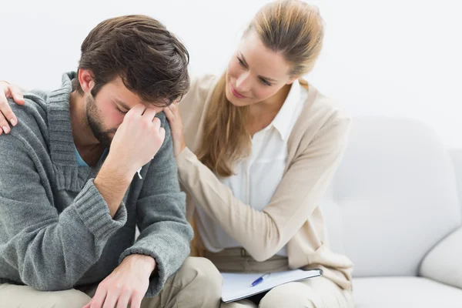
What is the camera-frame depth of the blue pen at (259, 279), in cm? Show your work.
Edge pixels: (251, 286), (269, 272)
Actual size across the line of sight ≈ 4.6 cm
Size in pixels = √((269 - 251)² + (286 - 272)²) = 23 px
Focal length ≈ 1040 px
Distance from the camera = focal length × actual size / size in pixels = 1040 × 4.6 / 23 = 208.0 cm
